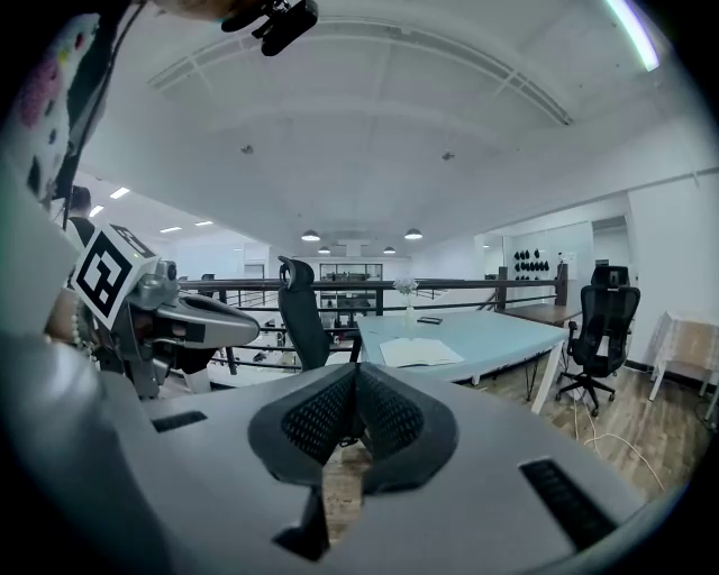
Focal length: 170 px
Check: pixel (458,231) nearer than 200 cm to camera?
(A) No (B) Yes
(A)
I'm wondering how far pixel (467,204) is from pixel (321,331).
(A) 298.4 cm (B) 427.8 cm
(B)
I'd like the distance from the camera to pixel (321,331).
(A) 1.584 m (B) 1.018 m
(B)
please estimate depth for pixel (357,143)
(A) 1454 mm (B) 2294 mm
(B)
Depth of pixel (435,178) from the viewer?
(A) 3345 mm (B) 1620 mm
(A)
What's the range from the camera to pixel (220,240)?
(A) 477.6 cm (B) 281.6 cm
(A)
